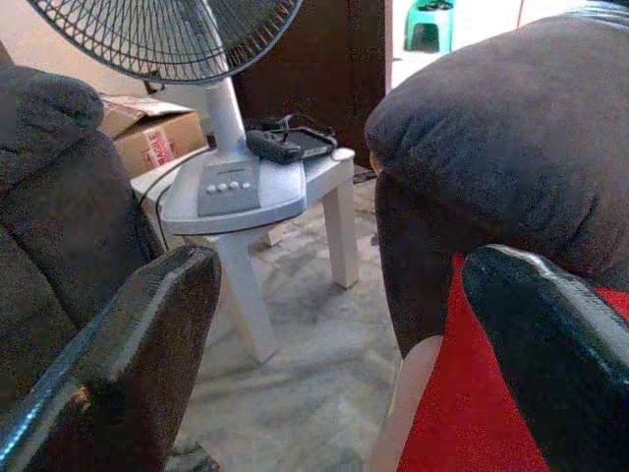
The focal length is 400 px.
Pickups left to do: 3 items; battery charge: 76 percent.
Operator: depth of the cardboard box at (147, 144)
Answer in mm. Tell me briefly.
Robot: Estimated at 886 millimeters.
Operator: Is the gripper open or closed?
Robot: Open.
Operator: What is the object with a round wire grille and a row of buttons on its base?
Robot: An electric fan.
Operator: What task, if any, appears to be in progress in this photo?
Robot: No clear task is evident.
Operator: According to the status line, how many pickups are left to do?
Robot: 3 items.
